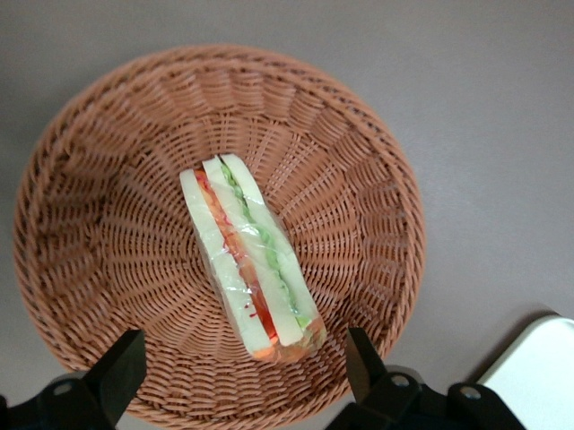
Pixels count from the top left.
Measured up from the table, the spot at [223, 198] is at 0.059 m.
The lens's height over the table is 0.292 m.
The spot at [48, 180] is 0.053 m above the table.
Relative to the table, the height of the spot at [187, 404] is 0.042 m.
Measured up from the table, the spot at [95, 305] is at 0.025 m.
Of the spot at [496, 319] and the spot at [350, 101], the spot at [350, 101] is higher.
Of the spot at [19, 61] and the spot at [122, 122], the spot at [122, 122] is higher.
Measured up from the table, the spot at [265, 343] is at 0.135 m.
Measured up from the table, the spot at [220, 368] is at 0.015 m.
